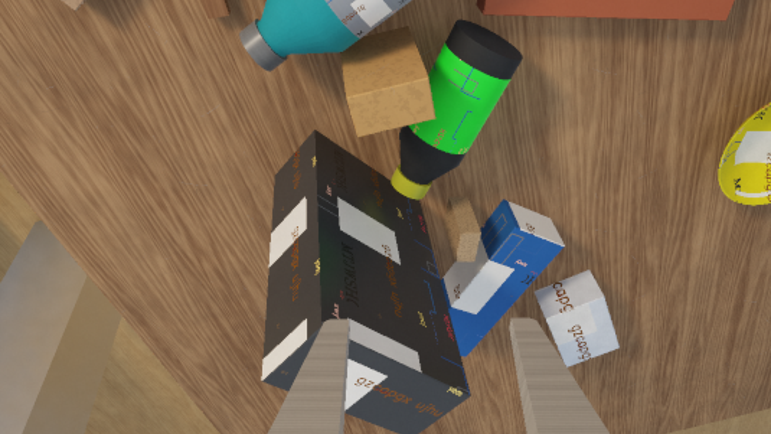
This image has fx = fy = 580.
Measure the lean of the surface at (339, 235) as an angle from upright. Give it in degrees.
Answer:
Around 0 degrees
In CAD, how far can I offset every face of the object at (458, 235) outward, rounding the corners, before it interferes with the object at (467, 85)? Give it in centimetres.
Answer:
Around 3.6 centimeters
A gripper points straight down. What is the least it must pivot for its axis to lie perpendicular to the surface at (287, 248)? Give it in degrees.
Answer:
Around 90 degrees
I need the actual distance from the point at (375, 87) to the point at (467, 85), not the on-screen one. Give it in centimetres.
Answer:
Around 7.3 centimeters
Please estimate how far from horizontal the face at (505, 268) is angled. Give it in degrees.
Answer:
Around 0 degrees
